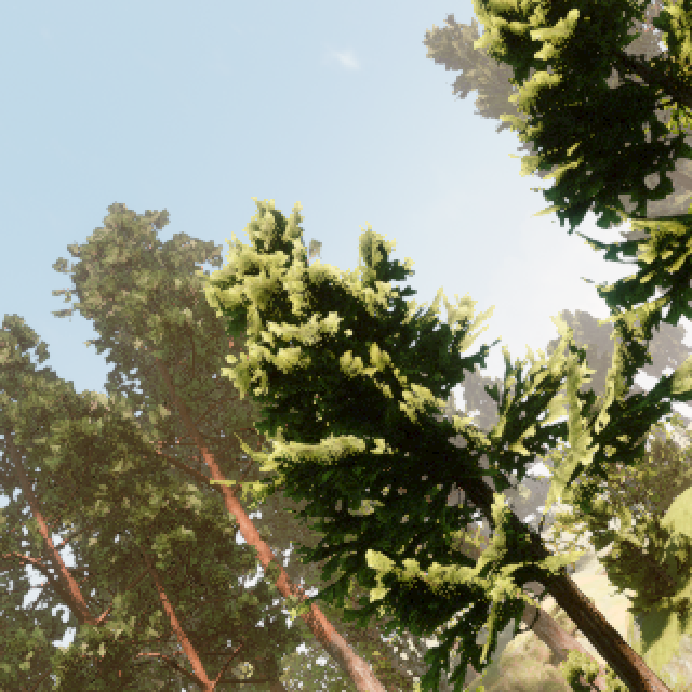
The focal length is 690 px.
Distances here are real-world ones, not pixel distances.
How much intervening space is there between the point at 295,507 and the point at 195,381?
16824 millimetres

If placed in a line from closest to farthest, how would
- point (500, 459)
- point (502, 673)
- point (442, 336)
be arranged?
point (500, 459) < point (442, 336) < point (502, 673)

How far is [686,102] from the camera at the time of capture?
7.26 m

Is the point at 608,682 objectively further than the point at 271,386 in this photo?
Yes

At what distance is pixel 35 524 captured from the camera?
32122 mm

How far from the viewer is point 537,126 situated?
8093mm

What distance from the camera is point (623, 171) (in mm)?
7590

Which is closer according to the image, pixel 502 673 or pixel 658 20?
pixel 658 20

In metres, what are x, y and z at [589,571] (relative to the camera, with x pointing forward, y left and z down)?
(67.11, -23.87, 21.52)

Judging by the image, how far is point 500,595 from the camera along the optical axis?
6.58 meters

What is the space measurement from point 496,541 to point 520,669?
52.7 metres

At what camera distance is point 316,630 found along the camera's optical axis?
32.8 meters

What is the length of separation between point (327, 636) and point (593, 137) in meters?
29.3

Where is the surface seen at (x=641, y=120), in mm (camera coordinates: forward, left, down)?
(7533, -3455, -2652)

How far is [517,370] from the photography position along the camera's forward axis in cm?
1228

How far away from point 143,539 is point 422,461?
23.4m

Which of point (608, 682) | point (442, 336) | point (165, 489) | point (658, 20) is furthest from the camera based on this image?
point (165, 489)

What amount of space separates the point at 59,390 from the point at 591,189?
104 feet

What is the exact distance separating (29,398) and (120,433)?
4.78 meters

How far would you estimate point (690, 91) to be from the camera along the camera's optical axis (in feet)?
23.7

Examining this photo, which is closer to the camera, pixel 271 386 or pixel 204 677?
pixel 271 386

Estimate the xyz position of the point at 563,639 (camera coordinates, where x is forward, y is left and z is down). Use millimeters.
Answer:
(41682, -13119, 17142)

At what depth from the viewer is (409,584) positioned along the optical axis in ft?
24.2
